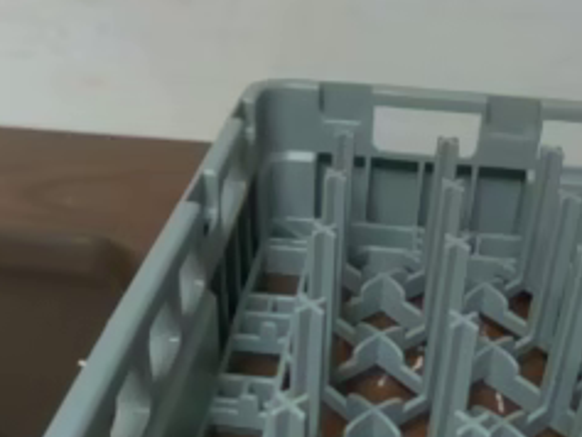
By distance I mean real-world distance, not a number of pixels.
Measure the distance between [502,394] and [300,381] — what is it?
13.1 cm

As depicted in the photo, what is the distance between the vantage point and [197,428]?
316 mm

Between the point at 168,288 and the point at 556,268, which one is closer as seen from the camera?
the point at 168,288

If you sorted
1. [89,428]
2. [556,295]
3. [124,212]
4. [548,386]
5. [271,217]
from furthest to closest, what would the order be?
[124,212]
[271,217]
[556,295]
[548,386]
[89,428]

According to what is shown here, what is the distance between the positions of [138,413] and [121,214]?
0.901ft

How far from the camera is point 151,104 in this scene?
61.9 cm

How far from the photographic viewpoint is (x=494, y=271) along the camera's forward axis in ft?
1.46

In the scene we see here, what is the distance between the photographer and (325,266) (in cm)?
32.5

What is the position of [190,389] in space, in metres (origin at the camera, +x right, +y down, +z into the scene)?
(-0.038, 0.066, 0.308)

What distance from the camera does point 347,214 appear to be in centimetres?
45.2

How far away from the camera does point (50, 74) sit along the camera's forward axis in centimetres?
61.7

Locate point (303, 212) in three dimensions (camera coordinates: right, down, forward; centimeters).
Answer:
(0.8, -0.3, 47.0)

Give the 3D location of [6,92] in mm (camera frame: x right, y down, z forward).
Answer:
(-216, -95, 628)

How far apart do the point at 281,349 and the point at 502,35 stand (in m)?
0.31

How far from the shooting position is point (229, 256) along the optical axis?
388mm

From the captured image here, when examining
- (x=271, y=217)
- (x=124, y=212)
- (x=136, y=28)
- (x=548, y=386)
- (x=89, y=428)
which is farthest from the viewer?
(x=136, y=28)

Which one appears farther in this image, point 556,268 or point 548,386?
point 556,268

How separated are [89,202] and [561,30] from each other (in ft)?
1.14

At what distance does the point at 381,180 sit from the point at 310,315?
214 mm

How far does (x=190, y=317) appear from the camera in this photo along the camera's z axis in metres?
0.31

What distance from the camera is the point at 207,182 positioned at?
0.34 meters

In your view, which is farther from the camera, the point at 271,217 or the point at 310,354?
the point at 271,217

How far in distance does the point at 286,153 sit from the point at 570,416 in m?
0.21
